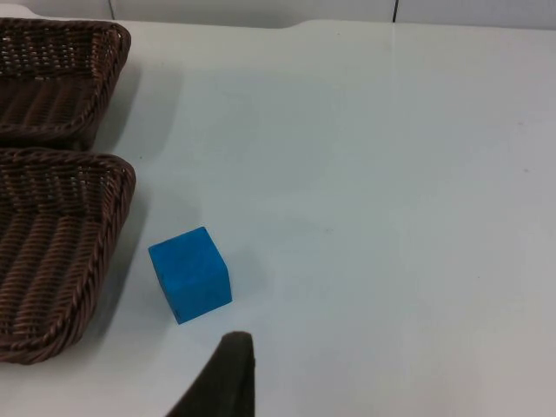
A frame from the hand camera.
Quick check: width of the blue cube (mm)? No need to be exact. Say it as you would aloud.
Fifty millimetres.
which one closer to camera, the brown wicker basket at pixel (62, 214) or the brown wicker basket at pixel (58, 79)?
The brown wicker basket at pixel (62, 214).
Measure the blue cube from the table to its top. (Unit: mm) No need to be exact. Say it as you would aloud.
Fifty millimetres.
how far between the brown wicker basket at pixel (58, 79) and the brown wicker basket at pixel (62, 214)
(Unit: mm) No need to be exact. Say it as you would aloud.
Two hundred fifteen millimetres.
